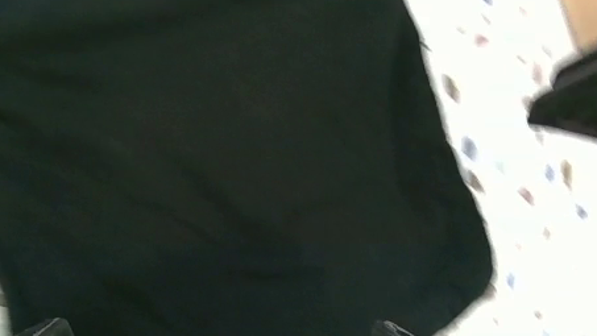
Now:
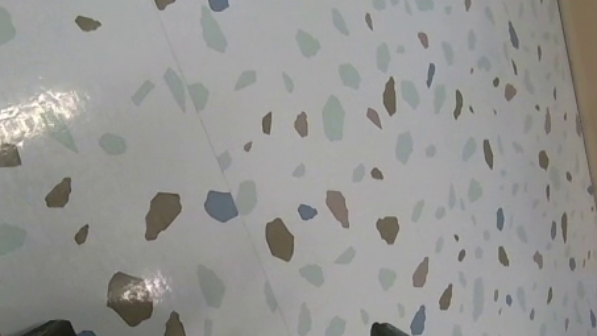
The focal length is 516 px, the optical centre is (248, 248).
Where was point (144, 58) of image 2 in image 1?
out of view
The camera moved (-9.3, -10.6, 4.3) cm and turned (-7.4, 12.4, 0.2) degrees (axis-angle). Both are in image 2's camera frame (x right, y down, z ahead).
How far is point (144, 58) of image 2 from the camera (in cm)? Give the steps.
In image 1: out of view, so can't triangulate
Depth by eye: about 17.2 cm
